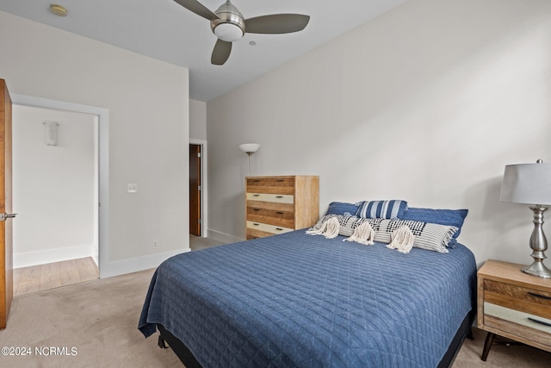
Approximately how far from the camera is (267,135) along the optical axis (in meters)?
4.07

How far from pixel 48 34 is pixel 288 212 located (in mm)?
3408

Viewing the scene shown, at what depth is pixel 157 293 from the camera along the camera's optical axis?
1664 mm

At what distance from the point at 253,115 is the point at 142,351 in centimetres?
351

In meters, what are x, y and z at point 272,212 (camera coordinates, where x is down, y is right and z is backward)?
(0.37, -0.04, -3.28)

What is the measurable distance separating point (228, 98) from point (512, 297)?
4705mm

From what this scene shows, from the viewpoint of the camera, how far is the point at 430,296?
4.10 ft

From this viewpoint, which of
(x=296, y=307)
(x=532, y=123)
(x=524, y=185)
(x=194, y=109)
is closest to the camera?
(x=296, y=307)

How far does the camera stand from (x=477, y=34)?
2.06 m

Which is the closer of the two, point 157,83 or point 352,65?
point 352,65

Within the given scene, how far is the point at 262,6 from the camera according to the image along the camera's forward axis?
8.11ft

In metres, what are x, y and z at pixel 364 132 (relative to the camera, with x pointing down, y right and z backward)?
(-0.57, 0.99, -2.80)

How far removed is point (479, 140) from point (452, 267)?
3.72ft

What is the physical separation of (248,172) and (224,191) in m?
0.86

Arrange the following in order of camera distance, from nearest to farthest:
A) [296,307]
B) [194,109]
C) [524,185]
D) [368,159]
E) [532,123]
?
[296,307] < [524,185] < [532,123] < [368,159] < [194,109]

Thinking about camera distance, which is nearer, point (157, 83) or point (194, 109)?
point (157, 83)

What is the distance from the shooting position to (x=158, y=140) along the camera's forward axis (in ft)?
12.1

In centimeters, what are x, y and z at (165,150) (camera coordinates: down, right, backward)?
(-50, -164, -375)

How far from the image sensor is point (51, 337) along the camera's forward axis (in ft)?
6.28

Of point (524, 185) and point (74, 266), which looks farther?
point (74, 266)

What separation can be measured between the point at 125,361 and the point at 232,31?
7.86 feet

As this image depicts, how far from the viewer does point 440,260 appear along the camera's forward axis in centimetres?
164

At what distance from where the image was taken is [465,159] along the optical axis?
6.95 ft
